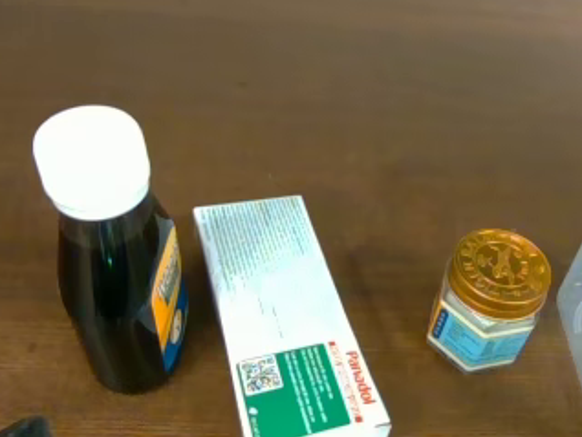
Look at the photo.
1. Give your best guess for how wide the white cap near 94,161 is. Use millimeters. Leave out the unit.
30
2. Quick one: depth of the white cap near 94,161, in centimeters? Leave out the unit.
17.0
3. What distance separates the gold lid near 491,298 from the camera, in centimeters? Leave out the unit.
22.5
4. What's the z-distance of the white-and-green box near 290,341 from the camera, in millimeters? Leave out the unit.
226
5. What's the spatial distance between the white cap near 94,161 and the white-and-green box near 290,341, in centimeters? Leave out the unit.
9.7
